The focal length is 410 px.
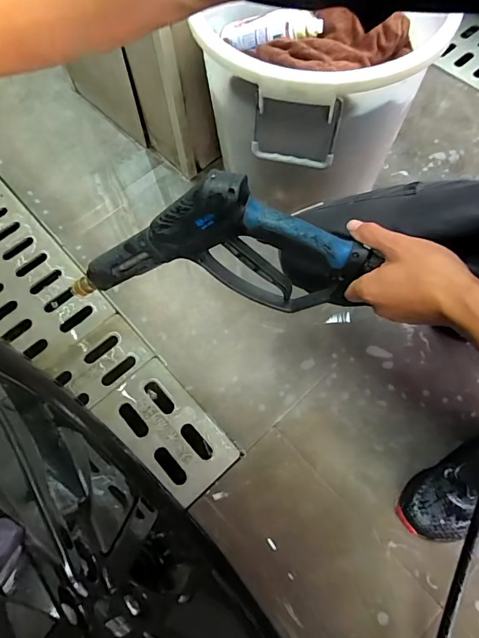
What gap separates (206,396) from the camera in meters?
0.781

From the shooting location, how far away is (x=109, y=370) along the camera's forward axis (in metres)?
0.810

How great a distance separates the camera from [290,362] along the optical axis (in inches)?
31.31

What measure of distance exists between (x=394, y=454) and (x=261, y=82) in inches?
24.59

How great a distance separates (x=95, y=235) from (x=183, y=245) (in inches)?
23.66

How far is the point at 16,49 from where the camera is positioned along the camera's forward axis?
28.2 centimetres

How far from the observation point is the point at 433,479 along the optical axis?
65.3 cm

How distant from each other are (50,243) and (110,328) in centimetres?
26.5

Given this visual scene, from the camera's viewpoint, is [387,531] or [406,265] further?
[387,531]

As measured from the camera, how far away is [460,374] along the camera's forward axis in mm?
763

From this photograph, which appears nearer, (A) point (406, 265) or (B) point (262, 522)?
(A) point (406, 265)

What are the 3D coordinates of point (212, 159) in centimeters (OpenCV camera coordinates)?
(-6.7, -38.8, 100.6)

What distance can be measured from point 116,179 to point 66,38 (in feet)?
2.595

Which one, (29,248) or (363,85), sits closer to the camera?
(363,85)

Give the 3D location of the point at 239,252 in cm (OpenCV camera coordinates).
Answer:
(0.0, -7.0, 43.5)

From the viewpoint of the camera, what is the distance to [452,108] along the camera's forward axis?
1.091m

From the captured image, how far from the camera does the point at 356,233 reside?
15.47 inches

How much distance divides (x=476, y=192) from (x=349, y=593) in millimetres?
611

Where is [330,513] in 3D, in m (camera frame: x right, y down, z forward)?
(0.152, 0.325, 0.691)

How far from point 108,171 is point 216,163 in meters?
0.274

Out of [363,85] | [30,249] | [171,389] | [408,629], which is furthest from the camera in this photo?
[30,249]

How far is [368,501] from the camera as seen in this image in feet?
2.274

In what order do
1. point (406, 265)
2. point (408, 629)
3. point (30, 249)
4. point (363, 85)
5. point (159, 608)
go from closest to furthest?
1. point (406, 265)
2. point (159, 608)
3. point (363, 85)
4. point (408, 629)
5. point (30, 249)
